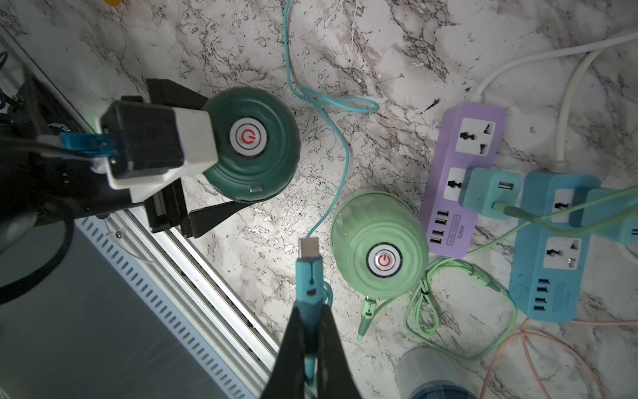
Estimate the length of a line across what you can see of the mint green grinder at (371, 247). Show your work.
Real span: about 7.6 cm
Edges: (334, 257), (424, 233)
Span in pixels = sqrt((424 - 334)^2 + (257 - 233)^2) = 93 px
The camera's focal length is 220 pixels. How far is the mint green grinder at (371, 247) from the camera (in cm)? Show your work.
Distance from the camera = focal length * real span / span in pixels = 220 * 7.6 / 93 = 18.0 cm
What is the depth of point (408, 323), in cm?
31.0
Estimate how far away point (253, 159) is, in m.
0.151
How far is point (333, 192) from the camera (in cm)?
29.6
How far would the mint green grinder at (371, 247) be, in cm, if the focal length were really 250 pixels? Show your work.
Distance from the camera = focal length * real span / span in pixels = 250 * 7.6 / 93 = 20.4 cm
